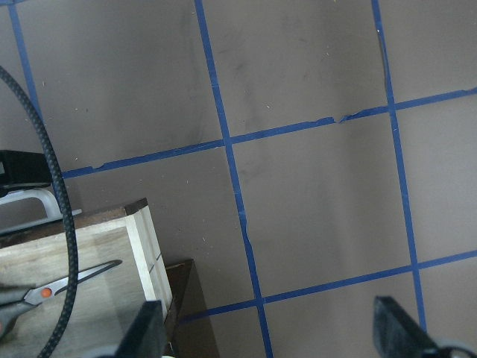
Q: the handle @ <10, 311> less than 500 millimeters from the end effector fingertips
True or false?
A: true
